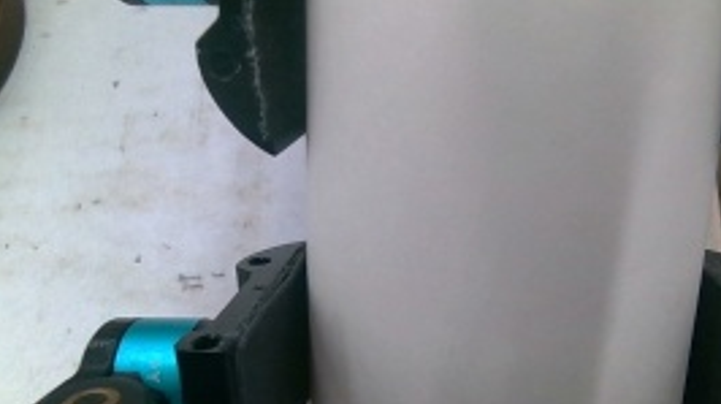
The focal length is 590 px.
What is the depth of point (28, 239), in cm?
20.3
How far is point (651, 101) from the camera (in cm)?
6.0
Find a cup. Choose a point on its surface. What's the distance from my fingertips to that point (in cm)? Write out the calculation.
Where the fingertips would meet: at (486, 318), depth ≈ 11.4 cm
Cup: at (500, 226), depth ≈ 6.2 cm
Ahead = object depth - fingertip depth = 6.2 - 11.4 = -5.2 cm
Right of the fingertips ≈ -0.3 cm
Down from the fingertips ≈ -1.3 cm
Straight-line distance = √(ahead² + right² + down²) = √((-5.2)² + (-0.3)² + (-1.3)²) = 5.4 cm
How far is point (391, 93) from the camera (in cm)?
6.1
